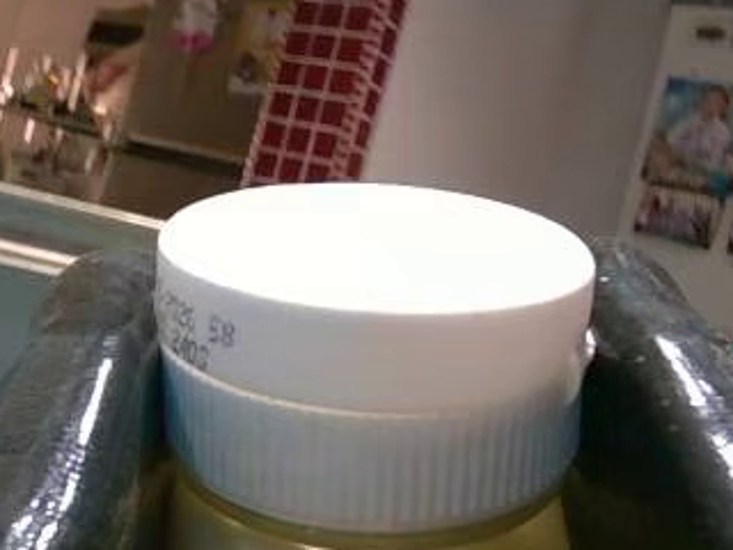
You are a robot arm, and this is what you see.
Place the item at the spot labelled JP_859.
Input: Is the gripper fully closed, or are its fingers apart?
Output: Open, with its fingers apart
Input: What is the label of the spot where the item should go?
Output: JP_859
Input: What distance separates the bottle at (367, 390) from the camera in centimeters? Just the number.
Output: 6.5
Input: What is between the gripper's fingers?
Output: A bottle or jar with a white lid
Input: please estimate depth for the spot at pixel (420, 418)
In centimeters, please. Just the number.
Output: 6.6
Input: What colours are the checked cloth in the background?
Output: Red and white
